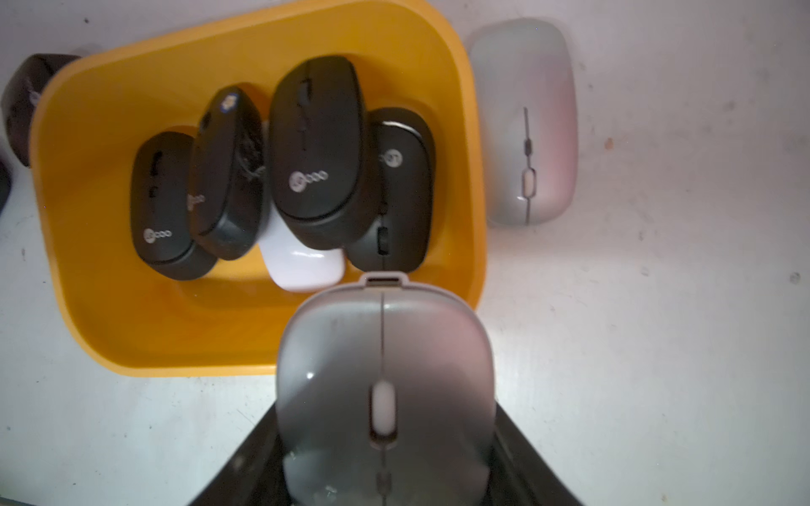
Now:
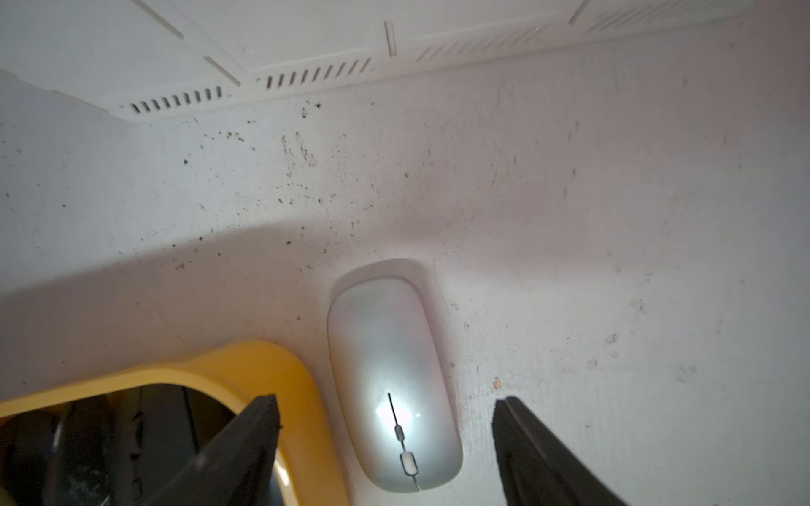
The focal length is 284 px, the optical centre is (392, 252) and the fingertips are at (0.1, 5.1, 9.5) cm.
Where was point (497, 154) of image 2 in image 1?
out of view
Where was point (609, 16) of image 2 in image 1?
out of view
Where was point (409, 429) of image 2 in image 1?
[537, 147]
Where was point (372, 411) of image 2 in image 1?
[503, 126]
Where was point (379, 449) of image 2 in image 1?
[501, 167]
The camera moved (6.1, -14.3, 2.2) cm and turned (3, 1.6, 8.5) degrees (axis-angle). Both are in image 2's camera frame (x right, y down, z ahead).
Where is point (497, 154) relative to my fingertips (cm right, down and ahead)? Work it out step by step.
In image 1: out of view, so can't triangulate
Depth ≈ 15.5 cm
Right of the camera ≈ 5.8 cm
Down from the camera ≈ -5.0 cm
Offset = (right, down, depth) - fingertips = (5.8, -5.0, 15.5) - (0.1, 5.1, 9.5) = (5.7, -10.1, 6.0) cm
Would the fingertips close on that exact spot? no
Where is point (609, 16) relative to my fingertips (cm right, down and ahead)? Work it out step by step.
In image 1: out of view, so can't triangulate
Depth ≈ 13.0 cm
Right of the camera ≈ 10.0 cm
Down from the camera ≈ -10.1 cm
Offset = (right, down, depth) - fingertips = (10.0, -10.1, 13.0) - (0.1, 5.1, 9.5) = (9.9, -15.2, 3.5) cm
Would the fingertips close on that exact spot? no
